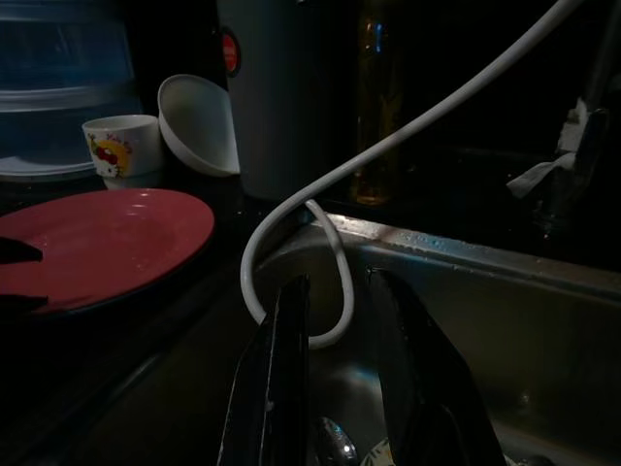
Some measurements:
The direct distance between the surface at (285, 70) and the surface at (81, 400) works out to 320mm.
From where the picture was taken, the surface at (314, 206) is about 443mm away.
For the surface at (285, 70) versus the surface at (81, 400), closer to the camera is the surface at (81, 400).
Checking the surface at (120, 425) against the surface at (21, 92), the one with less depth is the surface at (120, 425).
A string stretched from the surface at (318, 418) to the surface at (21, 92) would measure 527mm.
